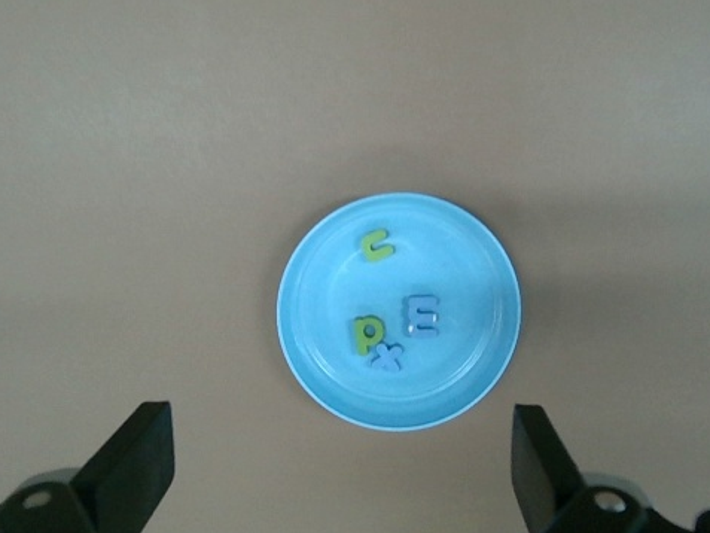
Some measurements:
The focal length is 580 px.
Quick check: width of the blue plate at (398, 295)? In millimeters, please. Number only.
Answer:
199
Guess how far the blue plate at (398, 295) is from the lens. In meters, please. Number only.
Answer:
0.491
